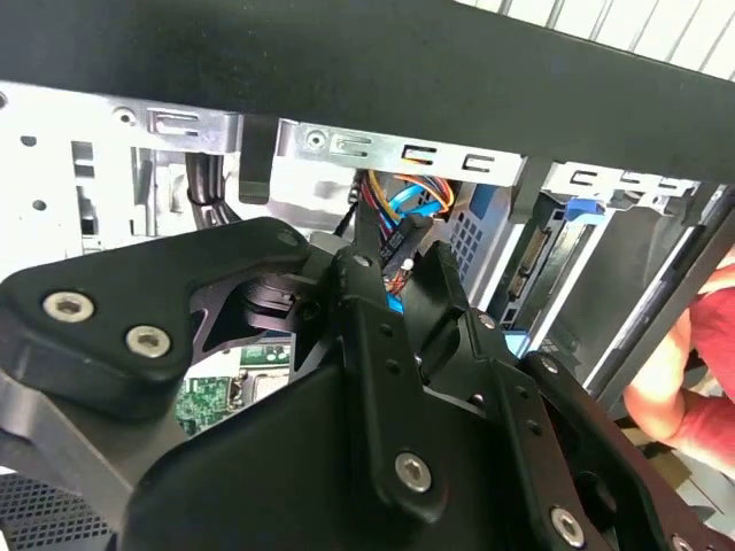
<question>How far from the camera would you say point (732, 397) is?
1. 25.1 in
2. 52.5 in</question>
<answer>1</answer>
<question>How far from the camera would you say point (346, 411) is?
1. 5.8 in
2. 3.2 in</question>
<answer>2</answer>
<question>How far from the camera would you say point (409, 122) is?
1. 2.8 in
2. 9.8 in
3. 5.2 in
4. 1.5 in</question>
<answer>3</answer>
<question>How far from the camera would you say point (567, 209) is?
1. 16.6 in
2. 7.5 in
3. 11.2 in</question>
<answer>2</answer>
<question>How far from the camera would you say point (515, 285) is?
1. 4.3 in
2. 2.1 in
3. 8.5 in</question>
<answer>3</answer>
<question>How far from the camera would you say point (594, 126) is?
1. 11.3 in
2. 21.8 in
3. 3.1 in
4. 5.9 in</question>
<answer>4</answer>
